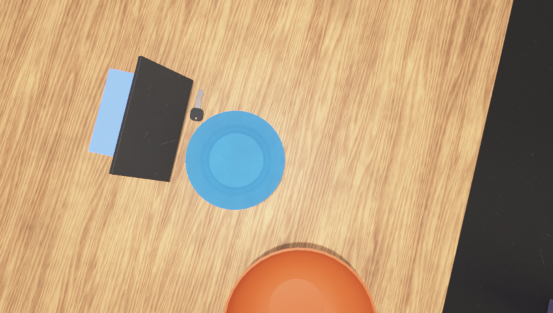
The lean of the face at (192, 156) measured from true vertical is 72 degrees.
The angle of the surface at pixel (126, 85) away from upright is 90 degrees.
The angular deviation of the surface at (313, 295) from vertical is 90 degrees.
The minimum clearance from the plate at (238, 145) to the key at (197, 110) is 1.6cm.
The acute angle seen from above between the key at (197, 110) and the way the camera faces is 9 degrees.
